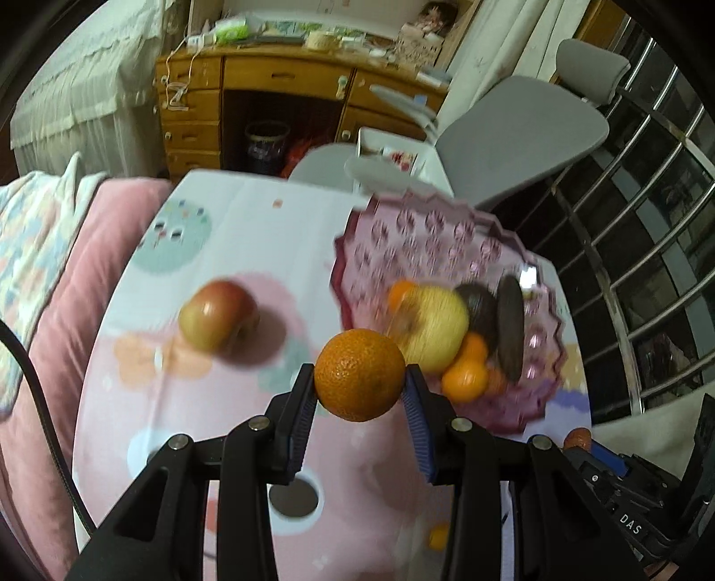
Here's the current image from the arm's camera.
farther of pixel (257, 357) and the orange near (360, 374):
Pixel (257, 357).
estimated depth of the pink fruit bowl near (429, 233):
32.3 centimetres.
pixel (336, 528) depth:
17.6 centimetres.
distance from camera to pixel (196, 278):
25.4 centimetres.
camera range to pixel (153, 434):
17.2 centimetres.
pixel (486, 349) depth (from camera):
24.3 centimetres.
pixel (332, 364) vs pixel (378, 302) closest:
Pixel (332, 364).
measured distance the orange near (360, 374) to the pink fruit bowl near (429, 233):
26.5 centimetres.
